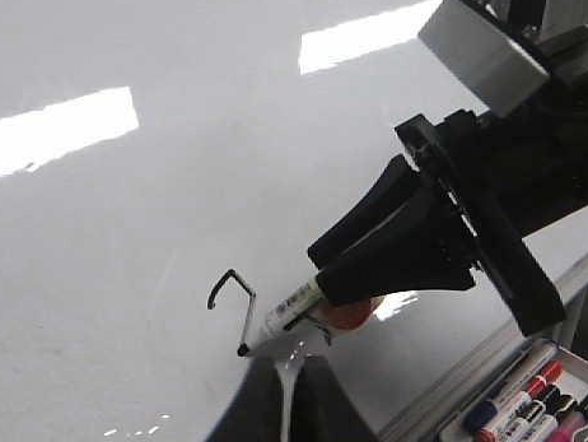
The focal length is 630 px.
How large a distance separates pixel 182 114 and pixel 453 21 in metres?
0.177

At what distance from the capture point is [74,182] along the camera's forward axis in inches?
12.68

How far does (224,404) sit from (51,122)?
171mm

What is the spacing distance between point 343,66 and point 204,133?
0.445 ft

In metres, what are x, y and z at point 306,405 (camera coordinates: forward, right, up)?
(0.092, 0.002, -0.027)

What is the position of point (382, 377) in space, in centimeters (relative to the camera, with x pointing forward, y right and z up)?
(38.1, 5.4, -9.5)

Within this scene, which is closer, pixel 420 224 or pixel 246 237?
pixel 420 224

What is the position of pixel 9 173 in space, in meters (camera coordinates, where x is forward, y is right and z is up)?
(0.307, -0.139, 0.023)

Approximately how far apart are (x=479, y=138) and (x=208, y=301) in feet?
0.531

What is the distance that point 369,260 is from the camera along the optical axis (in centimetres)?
30.2

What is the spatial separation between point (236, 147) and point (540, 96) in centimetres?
17.6

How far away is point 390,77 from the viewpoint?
0.481 metres

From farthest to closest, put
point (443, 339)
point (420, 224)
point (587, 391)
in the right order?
point (587, 391) > point (443, 339) > point (420, 224)

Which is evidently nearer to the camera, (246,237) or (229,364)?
(229,364)

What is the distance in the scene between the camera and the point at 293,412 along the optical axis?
9.6 centimetres

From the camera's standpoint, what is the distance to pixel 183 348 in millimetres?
321

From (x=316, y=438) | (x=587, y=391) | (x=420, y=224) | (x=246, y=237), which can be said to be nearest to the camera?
(x=316, y=438)

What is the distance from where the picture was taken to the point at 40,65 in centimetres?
33.5

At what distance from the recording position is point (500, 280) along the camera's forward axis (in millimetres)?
278

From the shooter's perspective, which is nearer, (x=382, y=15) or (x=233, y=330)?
(x=233, y=330)

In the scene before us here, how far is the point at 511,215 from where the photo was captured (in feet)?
0.954

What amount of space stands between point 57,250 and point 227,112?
0.137m

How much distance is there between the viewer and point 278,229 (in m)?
0.377
